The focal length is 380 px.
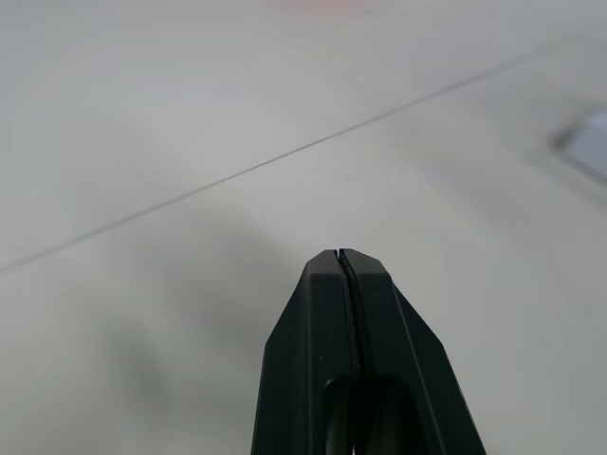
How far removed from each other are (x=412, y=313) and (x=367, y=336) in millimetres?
12

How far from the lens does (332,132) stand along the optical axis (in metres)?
0.251

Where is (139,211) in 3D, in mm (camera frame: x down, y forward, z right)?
(-9, 202, -88)

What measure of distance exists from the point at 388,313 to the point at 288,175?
0.543 ft

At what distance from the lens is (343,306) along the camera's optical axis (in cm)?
6.7

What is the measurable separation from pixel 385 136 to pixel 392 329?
20.6 cm

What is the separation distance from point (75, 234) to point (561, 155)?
0.295m

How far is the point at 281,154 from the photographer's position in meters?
0.236

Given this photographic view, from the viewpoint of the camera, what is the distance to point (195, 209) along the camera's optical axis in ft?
0.668

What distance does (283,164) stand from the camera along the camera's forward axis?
22.9 cm

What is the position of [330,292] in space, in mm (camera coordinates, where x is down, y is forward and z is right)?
(12, 70, 5)

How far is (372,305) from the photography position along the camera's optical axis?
0.067 m

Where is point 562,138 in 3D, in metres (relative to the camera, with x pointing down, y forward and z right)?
(-0.062, 0.253, 0.177)

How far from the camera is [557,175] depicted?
23.0 cm

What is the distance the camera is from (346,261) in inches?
3.24

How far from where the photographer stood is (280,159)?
0.232 metres
